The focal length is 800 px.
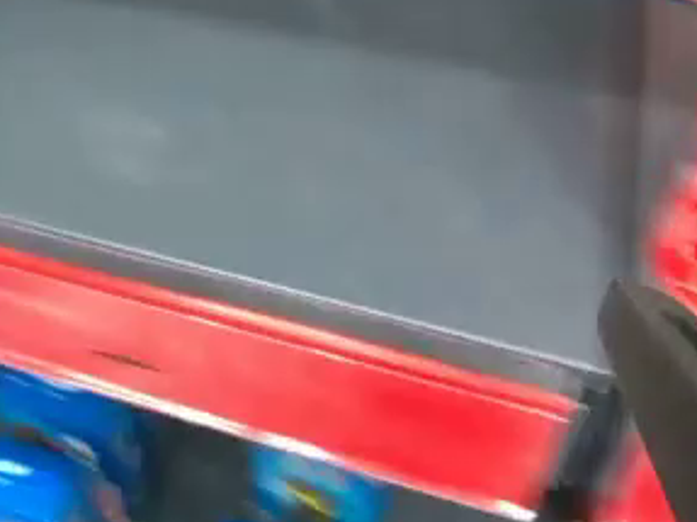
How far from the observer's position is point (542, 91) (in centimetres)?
31.1

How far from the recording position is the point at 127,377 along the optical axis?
0.239 metres

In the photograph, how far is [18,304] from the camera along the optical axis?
0.771 feet

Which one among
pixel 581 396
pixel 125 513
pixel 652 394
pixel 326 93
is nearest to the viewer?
pixel 652 394

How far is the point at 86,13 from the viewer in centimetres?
32.5

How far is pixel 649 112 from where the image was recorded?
305mm

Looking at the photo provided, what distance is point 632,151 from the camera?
0.290 m

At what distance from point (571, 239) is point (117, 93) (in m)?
0.166

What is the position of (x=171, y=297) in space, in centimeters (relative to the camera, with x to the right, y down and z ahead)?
(-5.2, 1.1, 22.9)

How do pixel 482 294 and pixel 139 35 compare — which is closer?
pixel 482 294

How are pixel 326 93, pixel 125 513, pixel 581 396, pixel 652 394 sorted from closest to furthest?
1. pixel 652 394
2. pixel 581 396
3. pixel 326 93
4. pixel 125 513

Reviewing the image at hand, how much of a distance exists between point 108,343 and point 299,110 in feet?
0.368

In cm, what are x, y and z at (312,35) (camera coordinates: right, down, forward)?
(-1.6, -9.0, 32.5)

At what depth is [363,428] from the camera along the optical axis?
0.231 m

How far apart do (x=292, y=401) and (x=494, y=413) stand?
0.186 ft

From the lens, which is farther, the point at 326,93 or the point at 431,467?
the point at 326,93

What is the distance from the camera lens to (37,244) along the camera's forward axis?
0.775ft

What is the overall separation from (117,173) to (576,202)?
150mm

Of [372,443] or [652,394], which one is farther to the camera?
[372,443]

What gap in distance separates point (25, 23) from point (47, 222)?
0.120 metres

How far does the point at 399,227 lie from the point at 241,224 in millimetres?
49

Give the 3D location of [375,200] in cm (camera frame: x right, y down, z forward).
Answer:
(0.8, -1.9, 26.2)

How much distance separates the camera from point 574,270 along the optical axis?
24.9cm
